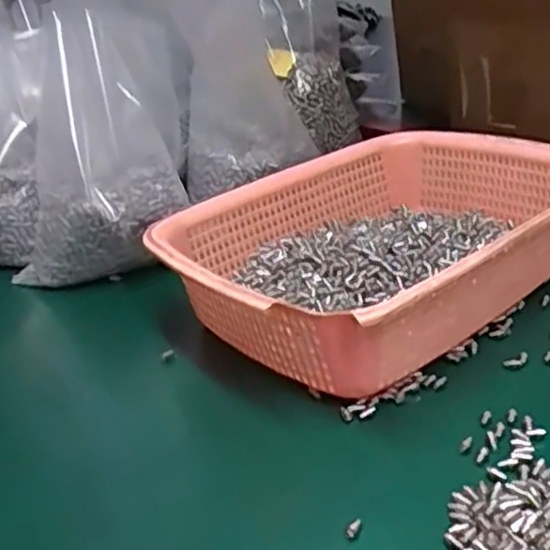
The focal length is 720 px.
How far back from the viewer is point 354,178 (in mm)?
609

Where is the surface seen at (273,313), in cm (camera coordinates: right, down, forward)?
(-0.1, 2.0, 38.4)

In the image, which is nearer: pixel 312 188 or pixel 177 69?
pixel 312 188

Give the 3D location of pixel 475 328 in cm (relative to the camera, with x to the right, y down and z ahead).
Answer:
(12.5, 3.3, 44.6)

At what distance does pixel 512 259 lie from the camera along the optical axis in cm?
43.7

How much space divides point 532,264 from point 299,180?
19.8 centimetres

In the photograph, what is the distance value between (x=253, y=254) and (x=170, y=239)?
79 millimetres

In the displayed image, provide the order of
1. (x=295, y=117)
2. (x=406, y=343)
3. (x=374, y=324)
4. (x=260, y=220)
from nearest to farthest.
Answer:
(x=374, y=324), (x=406, y=343), (x=260, y=220), (x=295, y=117)

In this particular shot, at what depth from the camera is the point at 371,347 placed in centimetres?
38.6

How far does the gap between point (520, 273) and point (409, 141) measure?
7.80 inches

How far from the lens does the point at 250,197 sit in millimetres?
545

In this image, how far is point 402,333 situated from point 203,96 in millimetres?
361

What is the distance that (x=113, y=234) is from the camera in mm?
564

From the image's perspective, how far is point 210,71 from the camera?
66.5cm

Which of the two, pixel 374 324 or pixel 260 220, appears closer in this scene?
pixel 374 324

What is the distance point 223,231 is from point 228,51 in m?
0.223

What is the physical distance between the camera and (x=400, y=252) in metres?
0.502

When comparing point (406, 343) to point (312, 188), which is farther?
point (312, 188)

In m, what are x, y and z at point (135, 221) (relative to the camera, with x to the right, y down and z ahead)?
(-0.109, -0.042, 0.565)

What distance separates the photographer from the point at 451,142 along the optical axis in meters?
0.595

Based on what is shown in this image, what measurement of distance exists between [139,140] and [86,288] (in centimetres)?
14.5

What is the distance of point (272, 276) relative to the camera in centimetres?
50.9

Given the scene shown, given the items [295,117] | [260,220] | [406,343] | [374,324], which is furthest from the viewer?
[295,117]
